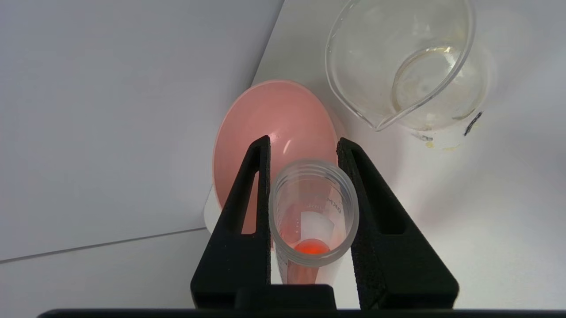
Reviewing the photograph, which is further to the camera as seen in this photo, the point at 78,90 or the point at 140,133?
the point at 140,133

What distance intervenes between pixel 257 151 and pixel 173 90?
0.755 ft

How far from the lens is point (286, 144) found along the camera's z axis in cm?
30.0

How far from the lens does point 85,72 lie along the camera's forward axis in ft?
0.806

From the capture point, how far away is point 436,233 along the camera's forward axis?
234 mm

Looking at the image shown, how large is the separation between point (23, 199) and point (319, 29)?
0.335 m

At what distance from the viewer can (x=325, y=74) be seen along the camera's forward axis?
0.307m

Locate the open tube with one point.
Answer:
(315,207)

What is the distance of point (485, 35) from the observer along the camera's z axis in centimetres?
21.7

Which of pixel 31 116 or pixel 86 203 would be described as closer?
pixel 31 116

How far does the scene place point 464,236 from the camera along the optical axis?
221mm

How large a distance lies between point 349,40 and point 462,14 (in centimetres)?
11.6

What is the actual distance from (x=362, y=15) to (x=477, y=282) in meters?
0.212

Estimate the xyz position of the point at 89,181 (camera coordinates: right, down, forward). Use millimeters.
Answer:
(-196, 26, 291)

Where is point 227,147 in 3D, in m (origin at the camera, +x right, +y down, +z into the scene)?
(-0.056, -0.010, 0.305)

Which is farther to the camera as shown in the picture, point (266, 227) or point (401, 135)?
point (401, 135)

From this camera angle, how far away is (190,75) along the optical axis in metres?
0.314

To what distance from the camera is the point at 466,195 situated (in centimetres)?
22.1
